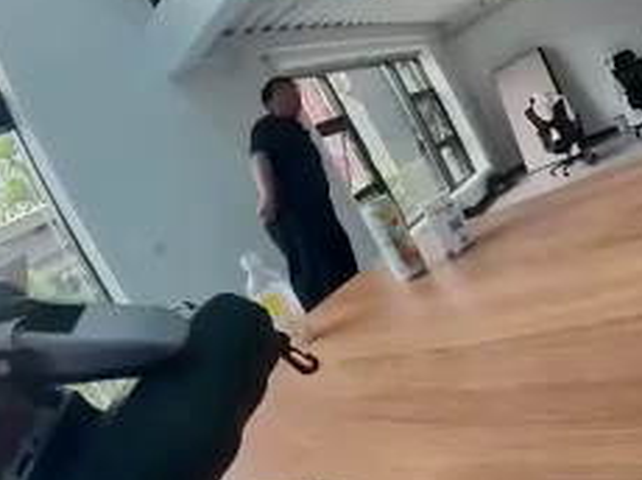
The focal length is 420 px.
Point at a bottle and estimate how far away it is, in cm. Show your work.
Position in the image: (274, 291)
Opposite edges: (240, 262), (305, 327)
Size in pixels = √((305 − 240)² + (327 − 262)²) = 92 px
Real size ≈ 14.8 cm
Depth = focal length × real size / size in pixels = 420 × 14.8 / 92 = 67.6 cm
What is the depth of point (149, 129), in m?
2.665
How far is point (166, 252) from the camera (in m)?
2.614
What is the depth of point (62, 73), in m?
2.358
